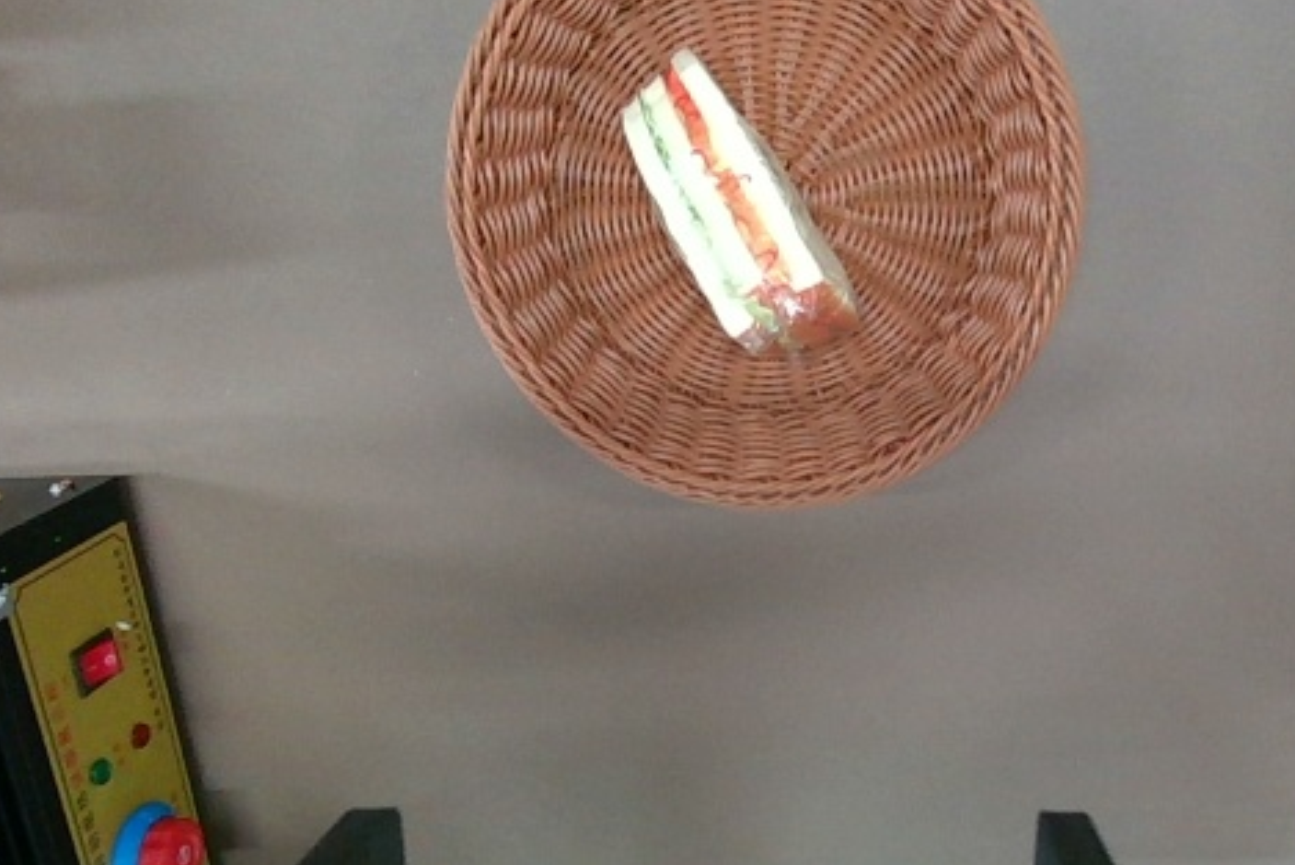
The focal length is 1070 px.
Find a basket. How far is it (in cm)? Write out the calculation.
Location: (553, 305)
Opposite edges: (448, 176), (1083, 176)
Size in pixels = 1083 − 448 = 635 px
True size ≈ 28.9 cm
Depth = focal length × true size / size in pixels = 1070 × 28.9 / 635 = 48.7 cm
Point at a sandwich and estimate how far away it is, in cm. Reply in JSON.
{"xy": [741, 208], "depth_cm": 44.6}
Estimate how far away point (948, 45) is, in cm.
50.3
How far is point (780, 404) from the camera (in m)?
0.561
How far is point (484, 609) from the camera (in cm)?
61.5
